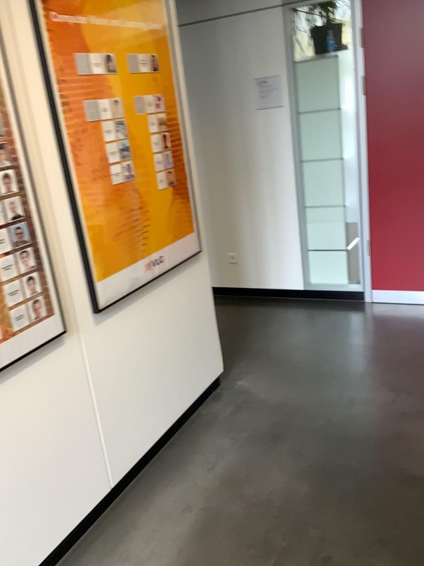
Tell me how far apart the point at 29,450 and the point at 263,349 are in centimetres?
206

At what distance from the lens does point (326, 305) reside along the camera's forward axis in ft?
14.6

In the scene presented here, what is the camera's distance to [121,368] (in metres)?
2.55

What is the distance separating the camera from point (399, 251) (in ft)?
13.9

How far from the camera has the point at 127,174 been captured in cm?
250

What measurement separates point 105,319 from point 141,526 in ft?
2.79

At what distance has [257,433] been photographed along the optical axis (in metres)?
2.90

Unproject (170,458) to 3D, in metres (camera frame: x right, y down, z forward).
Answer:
(-0.20, 0.84, 2.78)

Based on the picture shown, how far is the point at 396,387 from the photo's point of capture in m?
3.16

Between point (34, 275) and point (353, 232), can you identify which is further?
point (353, 232)

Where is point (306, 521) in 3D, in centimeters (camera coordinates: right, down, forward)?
(37, 93, 226)

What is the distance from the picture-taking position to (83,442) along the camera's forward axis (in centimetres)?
233

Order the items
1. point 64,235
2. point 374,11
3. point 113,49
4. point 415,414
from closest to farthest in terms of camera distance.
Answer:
point 64,235, point 113,49, point 415,414, point 374,11

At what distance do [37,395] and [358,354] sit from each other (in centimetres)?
216

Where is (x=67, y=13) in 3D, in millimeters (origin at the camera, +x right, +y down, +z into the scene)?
(-530, -985, 2146)

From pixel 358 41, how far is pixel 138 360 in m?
2.68

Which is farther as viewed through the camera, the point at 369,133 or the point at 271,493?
the point at 369,133

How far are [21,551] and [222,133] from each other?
3.37 m

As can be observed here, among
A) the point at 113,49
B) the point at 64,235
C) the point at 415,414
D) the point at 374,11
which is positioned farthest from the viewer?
the point at 374,11

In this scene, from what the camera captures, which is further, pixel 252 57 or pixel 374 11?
pixel 252 57

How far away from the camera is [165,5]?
2.74 meters

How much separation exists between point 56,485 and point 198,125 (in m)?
3.16

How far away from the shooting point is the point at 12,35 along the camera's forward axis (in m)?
1.94
